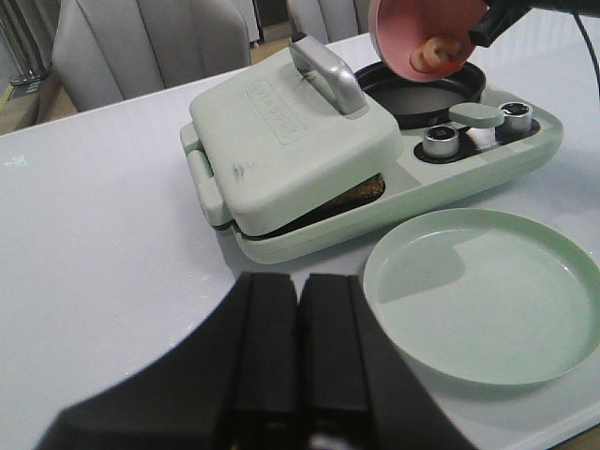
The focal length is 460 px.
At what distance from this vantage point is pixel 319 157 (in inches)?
15.27

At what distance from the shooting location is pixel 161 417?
0.061 metres

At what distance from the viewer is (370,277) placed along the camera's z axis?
39.8 cm

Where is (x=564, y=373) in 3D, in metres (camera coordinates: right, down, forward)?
(0.174, 0.111, 0.305)

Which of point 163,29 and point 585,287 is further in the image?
point 163,29

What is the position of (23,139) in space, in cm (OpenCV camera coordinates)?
(-47.2, -11.1, 79.1)

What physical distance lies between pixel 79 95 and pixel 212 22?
1.259 ft

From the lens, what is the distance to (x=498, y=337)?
0.348 meters

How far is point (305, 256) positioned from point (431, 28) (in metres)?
0.280

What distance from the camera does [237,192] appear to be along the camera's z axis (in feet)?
1.294

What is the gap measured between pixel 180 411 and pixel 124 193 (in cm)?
58.5

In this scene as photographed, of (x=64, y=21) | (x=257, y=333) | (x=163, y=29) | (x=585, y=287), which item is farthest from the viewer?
(x=163, y=29)

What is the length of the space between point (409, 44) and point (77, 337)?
1.454 ft

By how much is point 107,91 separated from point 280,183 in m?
1.008

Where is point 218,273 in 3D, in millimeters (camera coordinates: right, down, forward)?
(-81, 68, 457)

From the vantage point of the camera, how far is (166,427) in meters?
0.059

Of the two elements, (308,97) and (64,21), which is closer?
(308,97)

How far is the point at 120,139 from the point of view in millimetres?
733

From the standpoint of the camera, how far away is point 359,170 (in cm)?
38.8

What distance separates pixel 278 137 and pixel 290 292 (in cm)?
33.6

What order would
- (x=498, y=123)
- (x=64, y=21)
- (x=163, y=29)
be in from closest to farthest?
(x=498, y=123), (x=64, y=21), (x=163, y=29)

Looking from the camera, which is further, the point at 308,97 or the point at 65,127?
the point at 65,127

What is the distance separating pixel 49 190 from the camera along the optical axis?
2.099 feet
